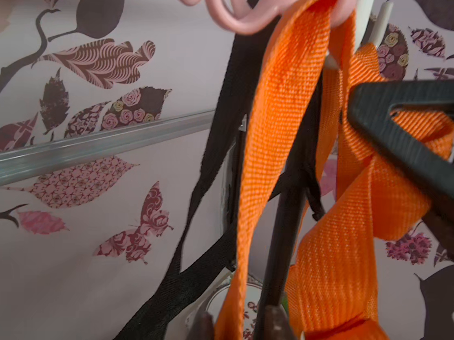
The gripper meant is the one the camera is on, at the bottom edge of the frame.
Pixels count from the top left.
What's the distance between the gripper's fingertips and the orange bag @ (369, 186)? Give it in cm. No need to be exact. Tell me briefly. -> 7 centimetres in a straight line.
